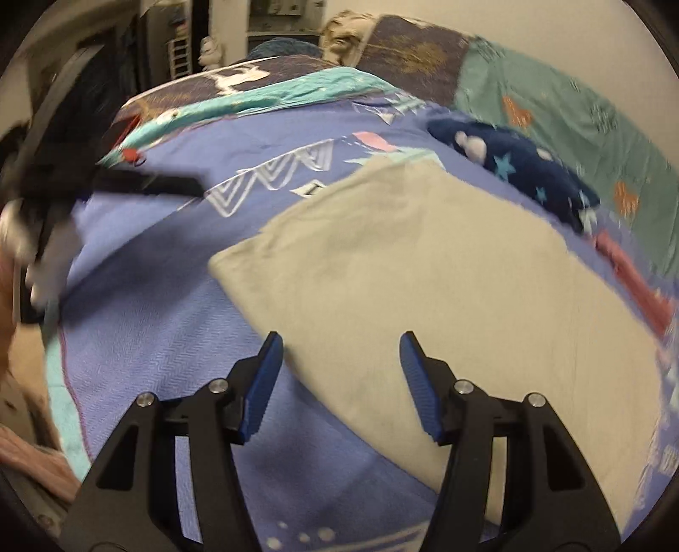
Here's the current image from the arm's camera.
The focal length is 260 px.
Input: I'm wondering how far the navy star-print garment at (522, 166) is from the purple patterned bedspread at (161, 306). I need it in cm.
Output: 51.4 cm
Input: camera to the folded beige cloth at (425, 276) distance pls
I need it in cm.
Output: 17.7 cm
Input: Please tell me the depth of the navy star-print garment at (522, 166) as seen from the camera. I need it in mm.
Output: 338 mm
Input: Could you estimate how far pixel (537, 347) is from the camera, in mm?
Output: 144 mm
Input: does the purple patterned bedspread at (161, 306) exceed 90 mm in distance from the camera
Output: yes
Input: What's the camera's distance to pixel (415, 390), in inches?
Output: 3.8 in
